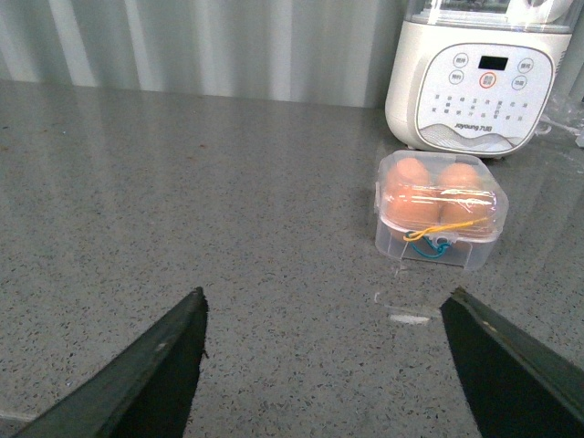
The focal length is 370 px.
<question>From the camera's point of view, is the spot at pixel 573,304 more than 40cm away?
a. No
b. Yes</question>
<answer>a</answer>
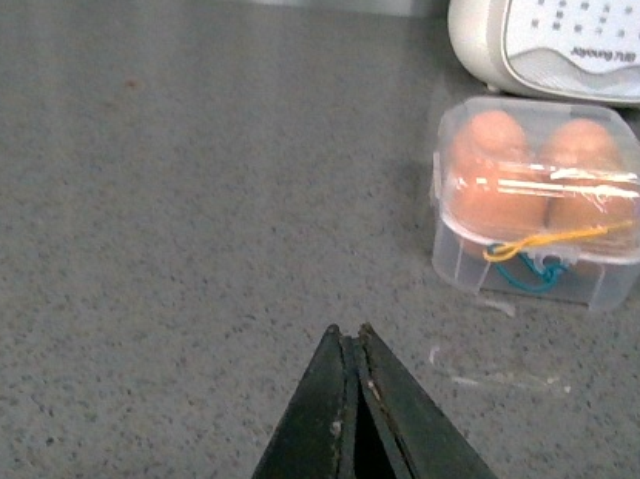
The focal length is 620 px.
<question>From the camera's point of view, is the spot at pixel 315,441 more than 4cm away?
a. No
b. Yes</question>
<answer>b</answer>
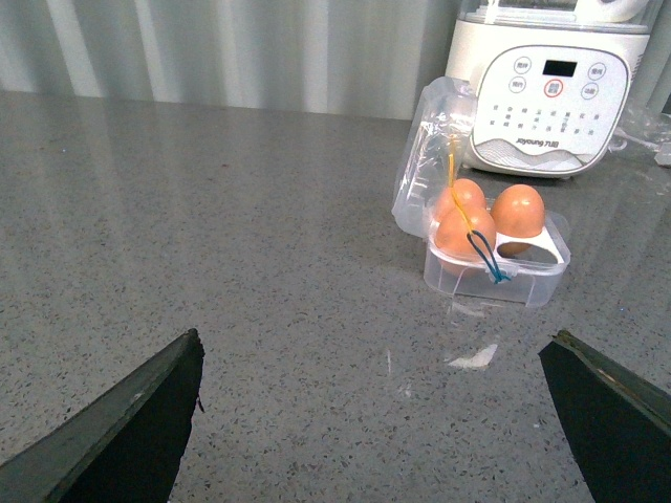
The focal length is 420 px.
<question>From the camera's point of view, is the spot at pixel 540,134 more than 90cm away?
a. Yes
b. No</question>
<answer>b</answer>
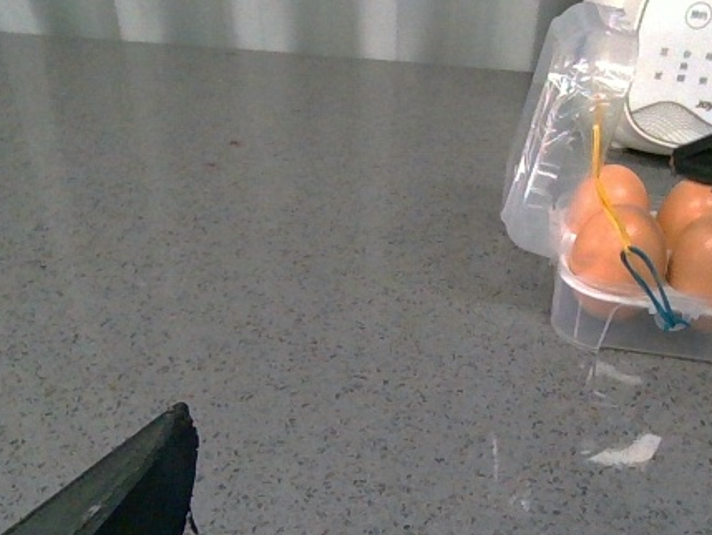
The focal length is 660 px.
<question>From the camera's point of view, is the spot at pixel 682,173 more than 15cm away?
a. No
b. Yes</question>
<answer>b</answer>
